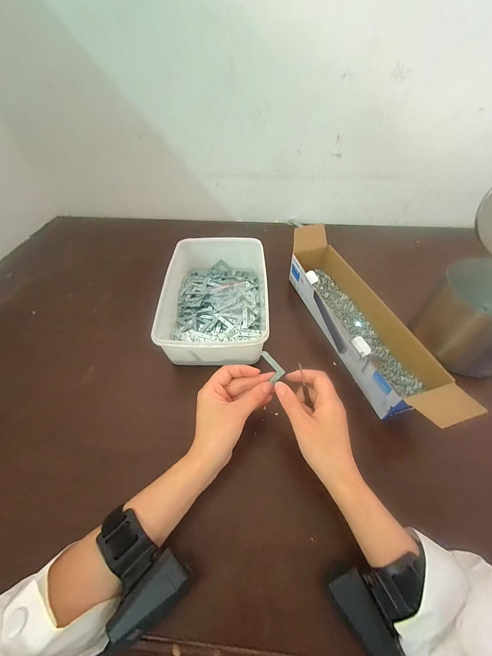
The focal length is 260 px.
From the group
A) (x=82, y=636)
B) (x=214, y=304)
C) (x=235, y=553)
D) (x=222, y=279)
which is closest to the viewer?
(x=82, y=636)

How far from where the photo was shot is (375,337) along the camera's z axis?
1.504 feet

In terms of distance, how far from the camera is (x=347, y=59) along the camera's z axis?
497 millimetres

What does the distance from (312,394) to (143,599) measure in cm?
25.2

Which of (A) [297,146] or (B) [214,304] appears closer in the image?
(B) [214,304]

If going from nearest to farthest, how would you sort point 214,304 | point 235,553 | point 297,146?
point 235,553, point 214,304, point 297,146

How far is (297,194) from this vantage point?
70.0 centimetres

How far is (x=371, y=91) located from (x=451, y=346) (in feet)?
1.717

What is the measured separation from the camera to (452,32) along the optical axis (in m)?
0.460

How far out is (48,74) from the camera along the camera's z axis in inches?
23.95

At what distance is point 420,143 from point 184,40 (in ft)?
1.756

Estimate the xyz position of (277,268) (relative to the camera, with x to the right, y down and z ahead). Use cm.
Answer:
(8.8, -16.7, 72.6)

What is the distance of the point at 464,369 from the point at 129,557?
529 millimetres

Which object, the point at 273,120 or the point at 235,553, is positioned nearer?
the point at 235,553

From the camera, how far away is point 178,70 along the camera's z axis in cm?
53.2

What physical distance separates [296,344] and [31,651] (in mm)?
582

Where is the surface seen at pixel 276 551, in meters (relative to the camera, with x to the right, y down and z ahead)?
(0.034, 0.245, 0.286)

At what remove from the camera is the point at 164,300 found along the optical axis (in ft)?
1.449

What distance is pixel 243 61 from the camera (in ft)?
1.669

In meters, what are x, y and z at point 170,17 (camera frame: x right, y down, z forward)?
(-0.138, -0.567, 0.477)

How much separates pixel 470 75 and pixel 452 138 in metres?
0.106

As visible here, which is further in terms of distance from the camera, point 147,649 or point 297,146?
point 297,146

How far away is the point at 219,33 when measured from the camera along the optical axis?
483 millimetres
